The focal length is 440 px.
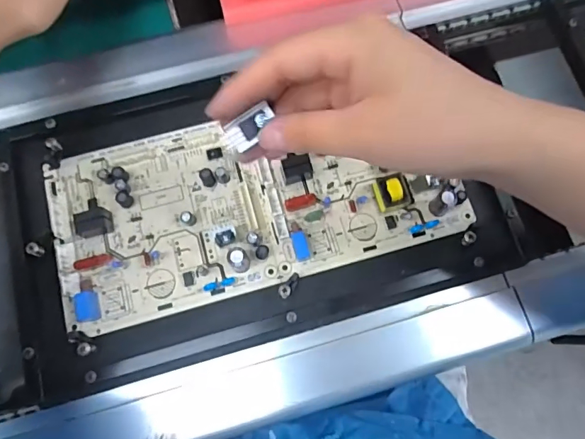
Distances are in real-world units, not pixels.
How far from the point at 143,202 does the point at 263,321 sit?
120mm

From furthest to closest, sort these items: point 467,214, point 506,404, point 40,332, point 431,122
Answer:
1. point 506,404
2. point 467,214
3. point 40,332
4. point 431,122

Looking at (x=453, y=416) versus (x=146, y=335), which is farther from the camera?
(x=453, y=416)

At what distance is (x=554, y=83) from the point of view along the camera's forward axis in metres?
0.436

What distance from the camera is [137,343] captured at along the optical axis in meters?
0.286

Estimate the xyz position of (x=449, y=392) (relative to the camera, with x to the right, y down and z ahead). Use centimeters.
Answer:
(17.0, 18.8, 47.3)

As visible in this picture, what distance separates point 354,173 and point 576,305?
17.5cm

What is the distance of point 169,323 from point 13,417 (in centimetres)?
11.2

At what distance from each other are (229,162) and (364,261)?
0.121 meters

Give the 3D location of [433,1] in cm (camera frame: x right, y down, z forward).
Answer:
(11.2, -17.4, 34.8)

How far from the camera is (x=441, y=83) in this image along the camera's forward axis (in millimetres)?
173

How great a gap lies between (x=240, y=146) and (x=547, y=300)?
0.245m

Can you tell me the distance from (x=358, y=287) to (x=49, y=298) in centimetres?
20.6

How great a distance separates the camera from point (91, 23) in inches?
13.52

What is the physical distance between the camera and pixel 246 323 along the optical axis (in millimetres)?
296

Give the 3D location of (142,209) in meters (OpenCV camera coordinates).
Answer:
(-0.107, -0.007, 0.311)

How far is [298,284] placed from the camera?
301 mm

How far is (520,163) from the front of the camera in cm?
17.6

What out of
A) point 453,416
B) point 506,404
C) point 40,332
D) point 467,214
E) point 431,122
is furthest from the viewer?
point 506,404

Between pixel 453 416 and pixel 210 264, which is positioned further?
pixel 453 416

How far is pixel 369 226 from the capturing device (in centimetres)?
30.8

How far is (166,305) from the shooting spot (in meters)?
0.295
